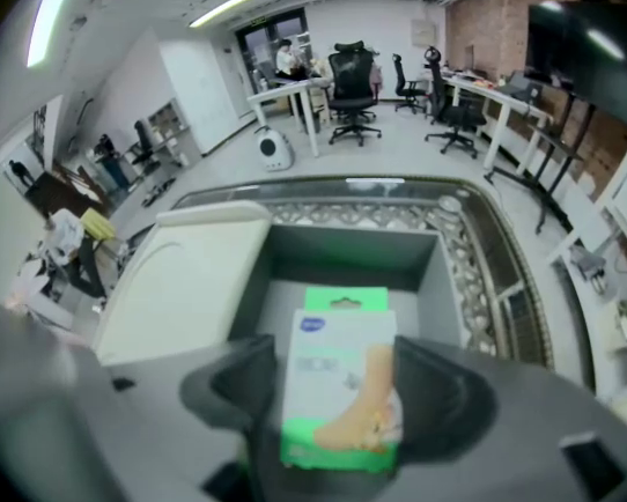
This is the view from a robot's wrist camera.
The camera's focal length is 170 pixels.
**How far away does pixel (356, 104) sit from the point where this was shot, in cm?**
That's 143.1 cm.

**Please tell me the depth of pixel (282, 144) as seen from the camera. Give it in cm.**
Around 145.7 cm.

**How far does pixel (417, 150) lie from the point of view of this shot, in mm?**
Its depth is about 1523 mm.

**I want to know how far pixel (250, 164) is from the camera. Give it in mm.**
Approximately 2022 mm.

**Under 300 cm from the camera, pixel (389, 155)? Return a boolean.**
True

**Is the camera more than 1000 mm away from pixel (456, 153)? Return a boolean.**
True

